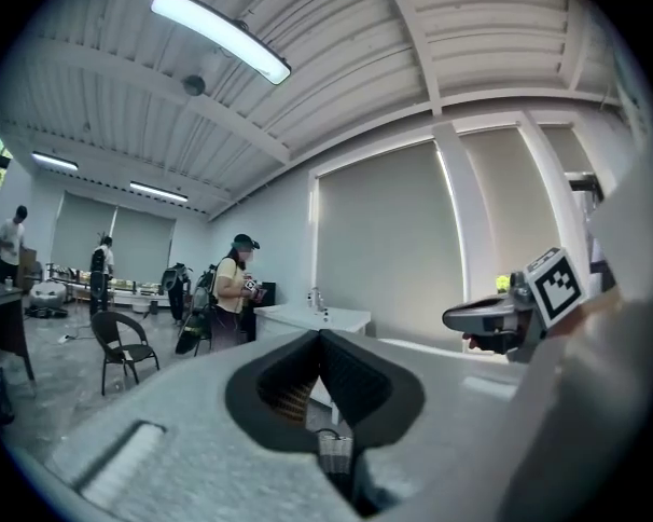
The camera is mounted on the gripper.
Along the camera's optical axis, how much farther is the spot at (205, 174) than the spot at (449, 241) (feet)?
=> about 3.6ft
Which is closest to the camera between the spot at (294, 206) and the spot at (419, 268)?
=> the spot at (419, 268)
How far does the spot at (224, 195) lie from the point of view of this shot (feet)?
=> about 9.7ft
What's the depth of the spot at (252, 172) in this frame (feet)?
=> about 8.0ft
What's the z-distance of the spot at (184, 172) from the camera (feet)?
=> about 7.0ft
